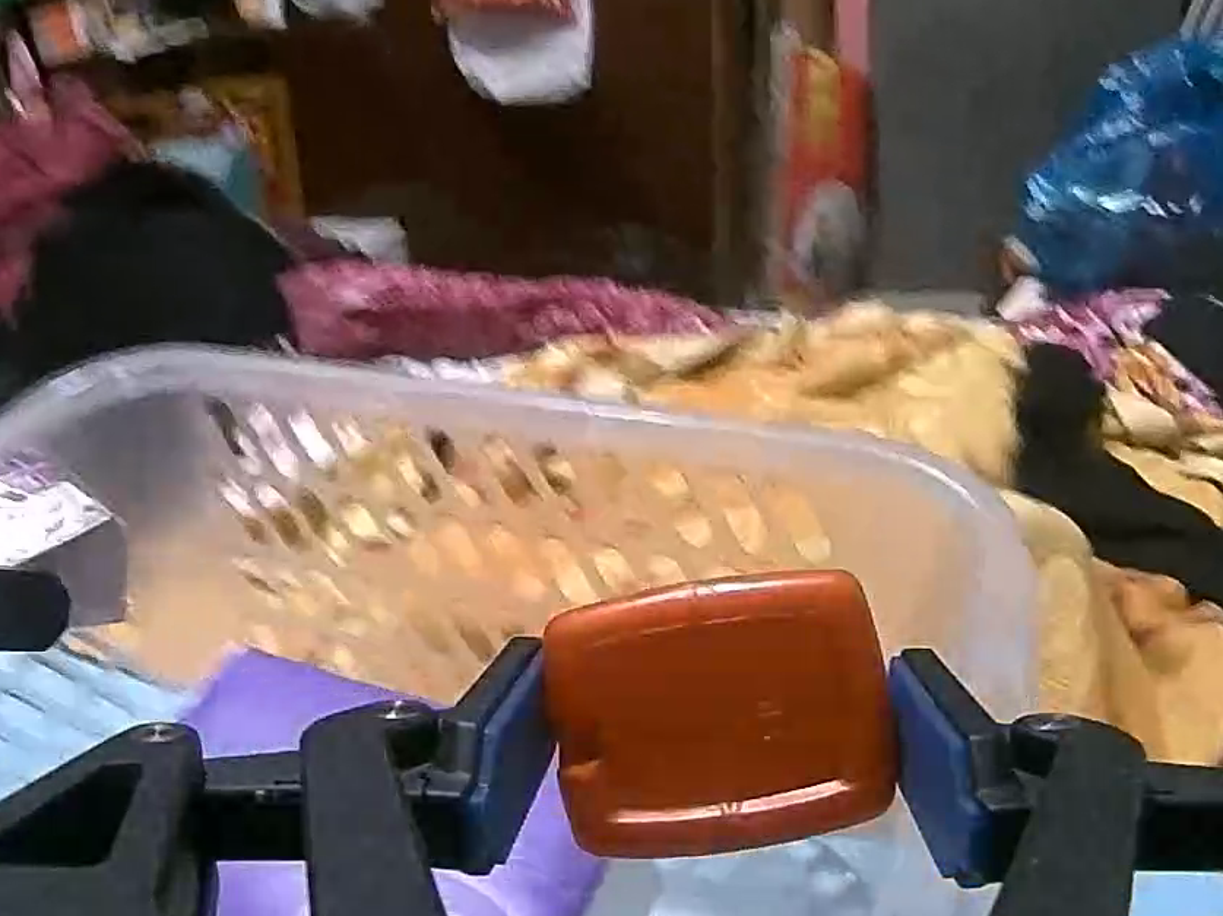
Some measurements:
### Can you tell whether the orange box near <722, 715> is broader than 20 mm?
Yes.

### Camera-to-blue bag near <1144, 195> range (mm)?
1347 mm.

